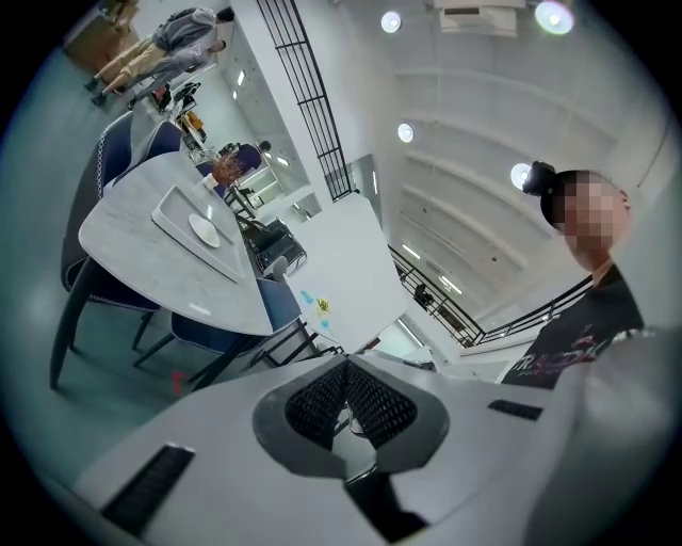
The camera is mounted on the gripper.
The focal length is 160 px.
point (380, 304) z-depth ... 3.19 m
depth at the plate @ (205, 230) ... 0.49 m
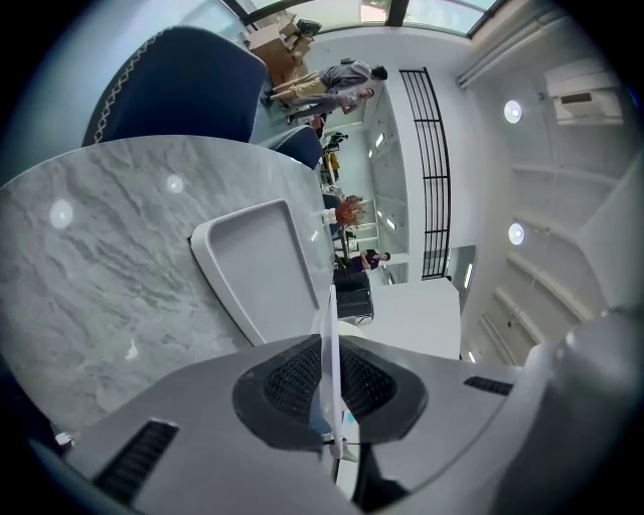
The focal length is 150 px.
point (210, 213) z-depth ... 0.18 m
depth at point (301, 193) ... 0.56 m
